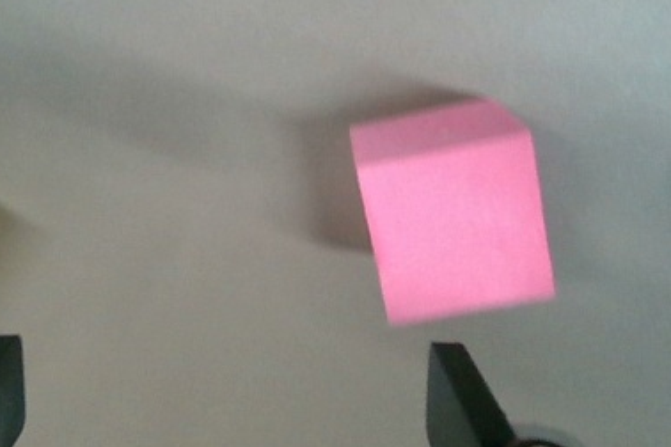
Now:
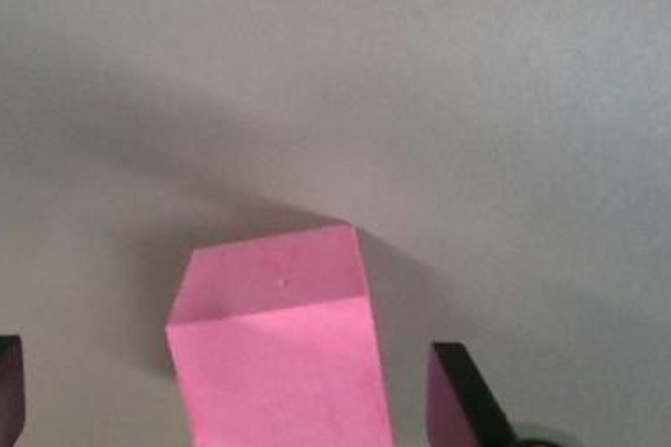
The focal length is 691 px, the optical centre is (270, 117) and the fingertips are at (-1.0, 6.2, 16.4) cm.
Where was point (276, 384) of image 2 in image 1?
[449, 215]
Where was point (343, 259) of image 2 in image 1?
[495, 114]
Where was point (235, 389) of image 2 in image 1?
[414, 221]
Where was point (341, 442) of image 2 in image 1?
[507, 265]
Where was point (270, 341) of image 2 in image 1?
[444, 178]
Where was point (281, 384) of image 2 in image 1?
[454, 215]
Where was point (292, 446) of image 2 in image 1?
[464, 269]
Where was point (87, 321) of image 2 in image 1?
[258, 198]
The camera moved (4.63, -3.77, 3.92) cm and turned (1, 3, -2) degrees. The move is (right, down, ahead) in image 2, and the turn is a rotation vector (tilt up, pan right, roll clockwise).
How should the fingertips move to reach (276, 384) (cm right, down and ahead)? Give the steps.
Same point in image 1: (449, 215)
Lens distortion: small
Corrected for the turn = (449, 215) rotated by (-1, -3, 2) degrees = (408, 232)
Shift in y = 232 - 384 = -152 px
Pixels from centre = 232 - 117 = 115 px
Depth = (focal length * move down - pixels from centre * move ahead) / shift = (691 * (-3.77) - 115 * 3.92) / (-152) = (-2605.07 - 450.8) / (-152) = -3055.87 / (-152) = 20.1 cm
Right of the camera = (x - centre x) * depth / focal length = (276 - 270) * 20.1 / 691 = 0.2 cm
Down from the camera = (y - centre y) * depth / focal length = (384 - 117) * 20.1 / 691 = 7.8 cm
From the fingertips = (right, down, depth) - fingertips = (0.2, 7.8, 20.1) - (-1.0, 6.2, 16.4) = (1.2, 1.6, 3.7) cm
Would the fingertips close on that exact spot? no
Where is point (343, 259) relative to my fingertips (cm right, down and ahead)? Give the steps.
Same point in image 1: (495, 114)
Lens distortion: small
Corrected for the turn = (495, 114) rotated by (-1, -3, 2) degrees = (455, 133)
Shift in y = 133 - 259 = -126 px
Pixels from centre = 133 - 117 = 16 px
Depth = (focal length * move down - pixels from centre * move ahead) / shift = (691 * (-3.77) - 16 * 3.92) / (-126) = (-2605.07 - 62.72) / (-126) = -2667.79 / (-126) = 21.2 cm
Right of the camera = (x - centre x) * depth / focal length = (343 - 270) * 21.2 / 691 = 2.2 cm
Down from the camera = (y - centre y) * depth / focal length = (259 - 117) * 21.2 / 691 = 4.4 cm
From the fingertips = (right, down, depth) - fingertips = (2.2, 4.4, 21.2) - (-1.0, 6.2, 16.4) = (3.2, -1.8, 4.8) cm
Would the fingertips close on that exact spot? no
